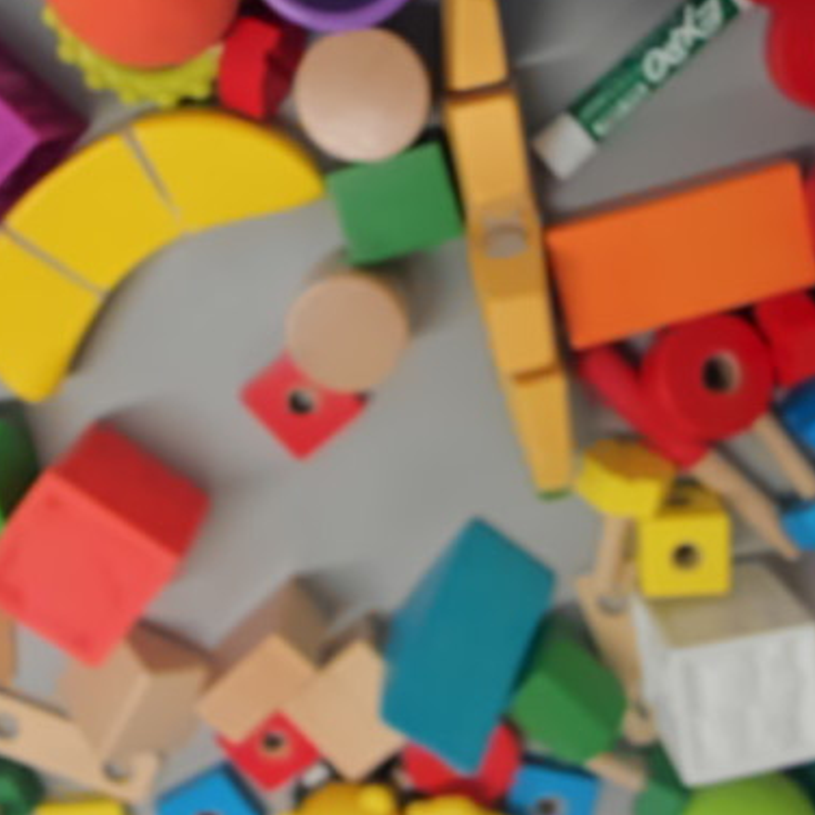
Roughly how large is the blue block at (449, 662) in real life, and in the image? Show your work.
Real size ≈ 8.6 cm
Endpoints: (414, 742), (506, 538)
Size in pixels = √((506 - 414)² + (742 - 538)²) = 224 px
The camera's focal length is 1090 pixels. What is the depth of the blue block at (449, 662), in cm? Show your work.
Distance = focal length · real size / size in pixels = 1090 · 8.6 / 224 = 41.8 cm
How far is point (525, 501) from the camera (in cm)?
43.9
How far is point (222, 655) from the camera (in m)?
0.435
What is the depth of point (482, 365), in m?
0.422
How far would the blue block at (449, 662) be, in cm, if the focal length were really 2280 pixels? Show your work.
Distance = focal length · real size / size in pixels = 2280 · 8.6 / 224 = 87.5 cm
